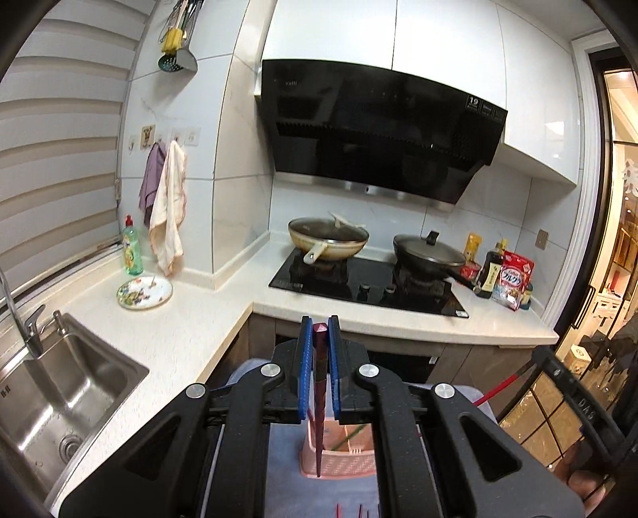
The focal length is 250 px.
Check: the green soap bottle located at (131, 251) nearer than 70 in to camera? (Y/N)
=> Y
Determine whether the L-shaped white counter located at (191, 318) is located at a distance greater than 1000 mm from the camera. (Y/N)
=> N
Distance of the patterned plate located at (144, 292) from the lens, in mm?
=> 638 mm
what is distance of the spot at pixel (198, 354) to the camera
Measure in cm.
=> 49.1 cm
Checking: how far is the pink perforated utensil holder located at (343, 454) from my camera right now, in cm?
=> 26.0 cm
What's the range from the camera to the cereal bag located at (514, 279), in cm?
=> 88.7 cm
